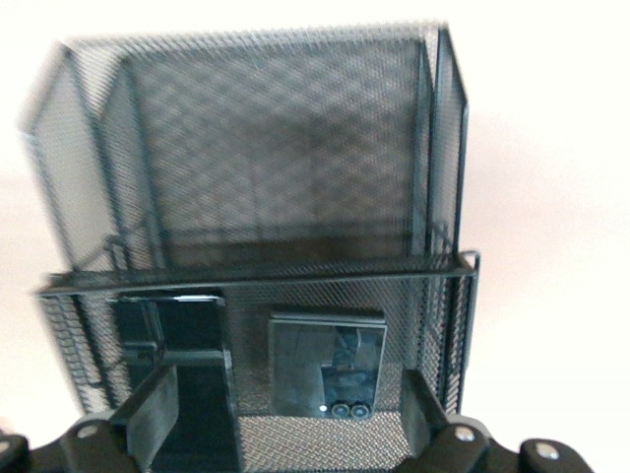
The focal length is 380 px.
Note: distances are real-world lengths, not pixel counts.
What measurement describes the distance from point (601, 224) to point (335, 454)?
1.081 ft

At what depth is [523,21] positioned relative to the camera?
30.2cm

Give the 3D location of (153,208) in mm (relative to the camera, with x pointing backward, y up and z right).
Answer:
(-352, 27, -152)

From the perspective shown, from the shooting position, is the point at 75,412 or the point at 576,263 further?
the point at 75,412

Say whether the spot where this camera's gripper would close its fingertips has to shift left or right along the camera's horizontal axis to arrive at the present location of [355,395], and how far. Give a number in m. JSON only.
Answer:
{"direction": "right", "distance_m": 0.038}

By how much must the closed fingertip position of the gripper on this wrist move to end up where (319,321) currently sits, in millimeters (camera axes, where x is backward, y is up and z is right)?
(-80, 6, 12)

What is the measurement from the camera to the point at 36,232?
0.36 meters

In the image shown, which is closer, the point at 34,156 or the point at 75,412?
the point at 34,156

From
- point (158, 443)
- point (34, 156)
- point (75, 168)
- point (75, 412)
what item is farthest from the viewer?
point (75, 412)

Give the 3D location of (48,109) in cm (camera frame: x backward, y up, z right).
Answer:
(-22.2, 7.5, -15.8)

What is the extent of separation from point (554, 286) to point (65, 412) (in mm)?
567

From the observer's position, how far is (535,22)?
303mm

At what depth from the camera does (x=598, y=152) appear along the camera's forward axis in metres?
0.34

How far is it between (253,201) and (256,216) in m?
0.01

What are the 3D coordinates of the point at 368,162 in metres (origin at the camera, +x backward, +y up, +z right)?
(-0.340, 0.068, 0.046)

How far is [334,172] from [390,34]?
12.0 cm

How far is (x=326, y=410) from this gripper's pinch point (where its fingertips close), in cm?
12.4

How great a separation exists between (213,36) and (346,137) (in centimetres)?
13.5

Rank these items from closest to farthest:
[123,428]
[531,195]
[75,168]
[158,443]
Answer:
[123,428] → [158,443] → [75,168] → [531,195]

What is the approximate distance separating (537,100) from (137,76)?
1.111ft

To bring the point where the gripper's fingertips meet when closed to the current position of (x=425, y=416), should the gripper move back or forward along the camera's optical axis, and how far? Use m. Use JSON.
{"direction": "back", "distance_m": 0.048}

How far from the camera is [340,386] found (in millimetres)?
262

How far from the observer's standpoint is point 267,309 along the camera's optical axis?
246 mm

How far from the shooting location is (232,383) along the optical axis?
0.27 meters

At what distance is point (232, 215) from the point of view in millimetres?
358

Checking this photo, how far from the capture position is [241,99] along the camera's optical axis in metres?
0.32

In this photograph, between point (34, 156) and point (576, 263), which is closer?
point (34, 156)
